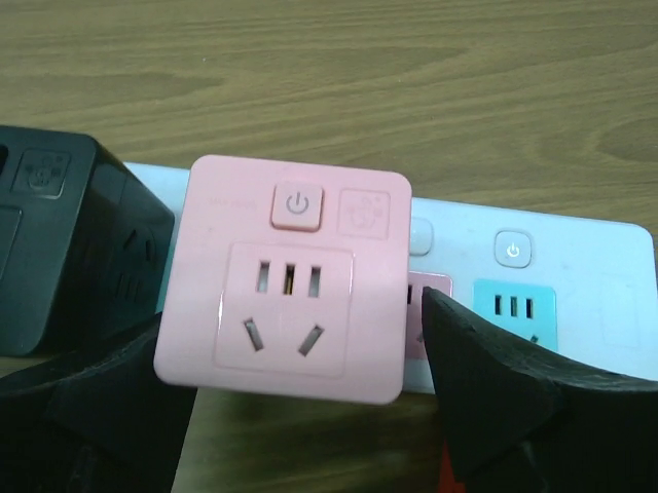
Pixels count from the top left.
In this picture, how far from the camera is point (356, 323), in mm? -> 98 millimeters
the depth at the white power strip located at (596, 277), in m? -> 0.17 meters
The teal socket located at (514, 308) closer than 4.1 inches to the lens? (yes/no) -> No
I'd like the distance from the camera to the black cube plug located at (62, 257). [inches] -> 4 inches
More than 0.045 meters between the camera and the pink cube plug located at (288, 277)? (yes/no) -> Yes
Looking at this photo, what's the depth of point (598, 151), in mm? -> 213 millimeters
